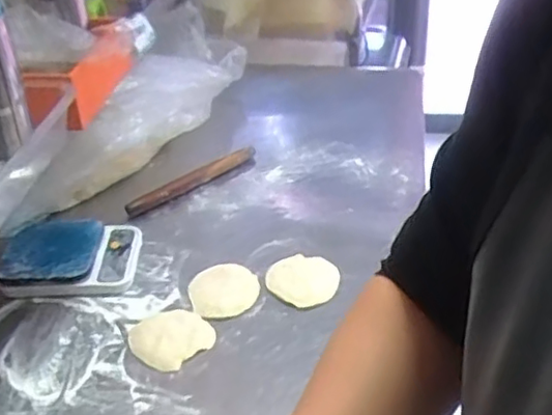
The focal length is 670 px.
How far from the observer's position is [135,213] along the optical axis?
3.411 feet

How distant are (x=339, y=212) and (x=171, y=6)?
0.596m

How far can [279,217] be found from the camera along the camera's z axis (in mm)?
1024

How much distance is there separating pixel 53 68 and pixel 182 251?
345mm

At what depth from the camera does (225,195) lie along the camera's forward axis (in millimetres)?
1079

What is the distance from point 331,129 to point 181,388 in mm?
628

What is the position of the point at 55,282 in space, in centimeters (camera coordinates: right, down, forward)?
(-29.4, 10.0, 88.8)

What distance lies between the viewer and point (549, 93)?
0.791 feet

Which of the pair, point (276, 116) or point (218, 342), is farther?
point (276, 116)

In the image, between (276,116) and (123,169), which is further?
(276,116)

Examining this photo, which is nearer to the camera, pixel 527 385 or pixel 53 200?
pixel 527 385

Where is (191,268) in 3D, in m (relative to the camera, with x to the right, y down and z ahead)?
(-0.120, 0.086, 0.945)

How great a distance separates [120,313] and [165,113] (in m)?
0.361

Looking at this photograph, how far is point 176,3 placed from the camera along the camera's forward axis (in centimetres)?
136.5

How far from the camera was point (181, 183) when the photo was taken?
107.6 centimetres

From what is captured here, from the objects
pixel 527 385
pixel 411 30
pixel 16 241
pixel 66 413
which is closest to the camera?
pixel 527 385

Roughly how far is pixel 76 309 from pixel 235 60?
654 millimetres

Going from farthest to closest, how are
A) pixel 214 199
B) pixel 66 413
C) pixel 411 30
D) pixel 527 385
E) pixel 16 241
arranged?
1. pixel 411 30
2. pixel 214 199
3. pixel 16 241
4. pixel 66 413
5. pixel 527 385

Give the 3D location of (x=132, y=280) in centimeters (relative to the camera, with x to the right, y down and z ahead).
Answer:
(-19.6, 10.0, 90.9)

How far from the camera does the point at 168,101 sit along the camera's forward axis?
1.104 metres

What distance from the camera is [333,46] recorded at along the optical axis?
1.619 m

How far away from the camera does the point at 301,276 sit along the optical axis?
91.2cm

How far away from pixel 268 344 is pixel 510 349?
1.868 feet
